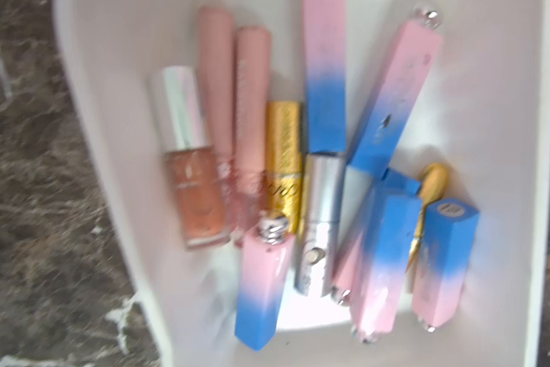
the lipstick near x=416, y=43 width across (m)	0.021
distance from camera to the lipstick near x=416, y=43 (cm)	14.2
